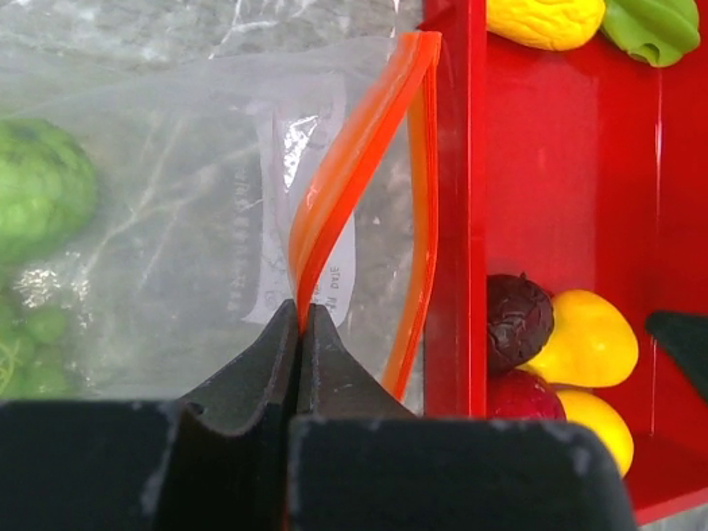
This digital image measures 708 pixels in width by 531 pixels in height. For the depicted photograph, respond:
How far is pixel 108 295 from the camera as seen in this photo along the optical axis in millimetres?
298

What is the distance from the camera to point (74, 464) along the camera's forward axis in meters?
0.031

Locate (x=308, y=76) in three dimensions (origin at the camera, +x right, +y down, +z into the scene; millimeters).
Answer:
(-30, -125, 343)

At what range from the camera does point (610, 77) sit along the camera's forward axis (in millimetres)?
457

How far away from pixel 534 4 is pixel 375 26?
0.110m

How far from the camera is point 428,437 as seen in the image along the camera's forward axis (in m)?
0.033

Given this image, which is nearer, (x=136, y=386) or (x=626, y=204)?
(x=136, y=386)

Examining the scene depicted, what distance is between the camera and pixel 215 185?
32.1cm

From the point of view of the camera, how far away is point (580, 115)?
44.6cm

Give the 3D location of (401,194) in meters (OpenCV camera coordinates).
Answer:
(0.033, -0.051, 0.380)

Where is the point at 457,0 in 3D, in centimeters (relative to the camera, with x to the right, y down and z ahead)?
(6.2, -15.9, 31.3)

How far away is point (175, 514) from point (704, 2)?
56.0 cm

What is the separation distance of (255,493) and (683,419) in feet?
1.778

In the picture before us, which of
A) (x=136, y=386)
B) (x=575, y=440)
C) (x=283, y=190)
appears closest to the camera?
(x=575, y=440)

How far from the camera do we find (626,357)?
1.277 ft

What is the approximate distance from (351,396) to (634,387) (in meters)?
0.495

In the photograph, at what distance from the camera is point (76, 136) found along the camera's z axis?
0.285 metres

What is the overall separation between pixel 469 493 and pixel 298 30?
1.153 feet

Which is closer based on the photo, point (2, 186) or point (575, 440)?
point (575, 440)

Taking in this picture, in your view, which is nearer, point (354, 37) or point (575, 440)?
point (575, 440)

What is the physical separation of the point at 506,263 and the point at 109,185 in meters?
0.292

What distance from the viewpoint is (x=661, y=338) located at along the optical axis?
0.899 ft

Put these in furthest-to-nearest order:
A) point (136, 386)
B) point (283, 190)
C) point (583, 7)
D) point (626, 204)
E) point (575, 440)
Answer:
1. point (626, 204)
2. point (583, 7)
3. point (283, 190)
4. point (136, 386)
5. point (575, 440)
